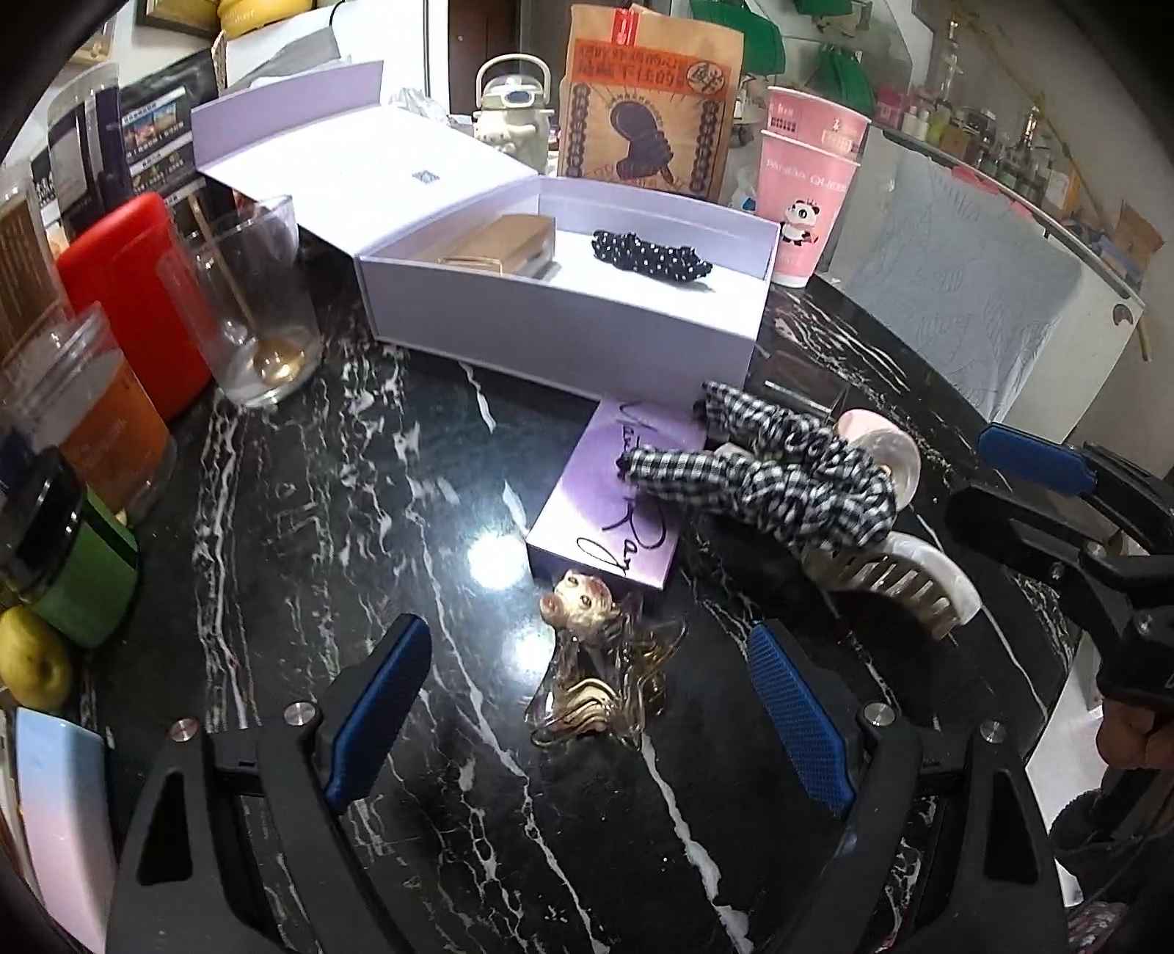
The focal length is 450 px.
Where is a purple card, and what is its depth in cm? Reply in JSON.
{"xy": [613, 531], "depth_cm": 15.7}
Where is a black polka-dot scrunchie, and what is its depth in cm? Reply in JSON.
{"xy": [629, 253], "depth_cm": 30.6}
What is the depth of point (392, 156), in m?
0.262
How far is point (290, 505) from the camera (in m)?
0.175
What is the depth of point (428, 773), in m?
0.117
